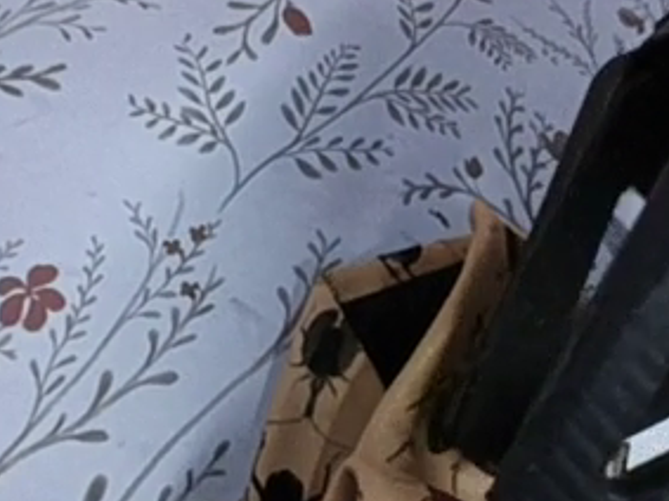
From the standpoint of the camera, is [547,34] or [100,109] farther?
[547,34]

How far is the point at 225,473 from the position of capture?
14.3 centimetres

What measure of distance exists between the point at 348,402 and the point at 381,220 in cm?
5.1

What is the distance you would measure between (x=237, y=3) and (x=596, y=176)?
0.375ft

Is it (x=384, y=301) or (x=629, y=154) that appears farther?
(x=384, y=301)

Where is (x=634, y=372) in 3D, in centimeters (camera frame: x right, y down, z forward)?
(3.5, 1.4, 8.9)

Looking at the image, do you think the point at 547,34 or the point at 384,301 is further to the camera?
the point at 547,34

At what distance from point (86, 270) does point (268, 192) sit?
44mm

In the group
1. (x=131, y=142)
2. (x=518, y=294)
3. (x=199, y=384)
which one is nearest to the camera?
(x=518, y=294)

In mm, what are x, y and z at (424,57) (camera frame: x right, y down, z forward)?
(24, -53, 216)

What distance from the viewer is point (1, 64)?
17.3 centimetres

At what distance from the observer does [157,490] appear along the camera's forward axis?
13.8cm

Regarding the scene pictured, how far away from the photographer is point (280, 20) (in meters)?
0.206

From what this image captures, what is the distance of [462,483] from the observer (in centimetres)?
12.6

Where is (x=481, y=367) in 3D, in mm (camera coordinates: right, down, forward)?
(24, 19, 129)

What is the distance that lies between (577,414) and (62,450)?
0.092 metres

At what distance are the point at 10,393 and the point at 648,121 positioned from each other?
0.405 feet

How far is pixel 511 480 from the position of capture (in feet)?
0.311

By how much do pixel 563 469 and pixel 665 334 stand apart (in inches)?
0.81

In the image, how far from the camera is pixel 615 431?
0.296 feet

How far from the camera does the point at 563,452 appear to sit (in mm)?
91

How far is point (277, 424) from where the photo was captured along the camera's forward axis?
5.74 inches

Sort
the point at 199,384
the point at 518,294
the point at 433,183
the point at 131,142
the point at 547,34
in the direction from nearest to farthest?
the point at 518,294 < the point at 199,384 < the point at 131,142 < the point at 433,183 < the point at 547,34
